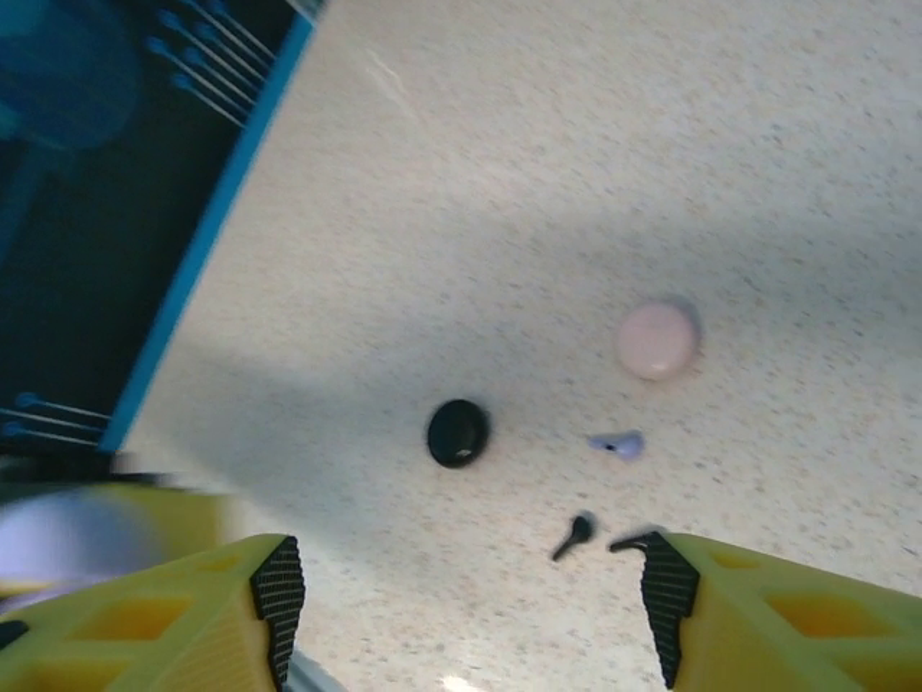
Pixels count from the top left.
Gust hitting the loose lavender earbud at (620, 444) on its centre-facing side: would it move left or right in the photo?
right

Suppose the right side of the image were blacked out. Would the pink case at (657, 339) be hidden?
yes

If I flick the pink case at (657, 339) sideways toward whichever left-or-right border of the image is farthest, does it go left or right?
left

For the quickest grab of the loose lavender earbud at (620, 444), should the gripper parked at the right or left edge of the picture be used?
right

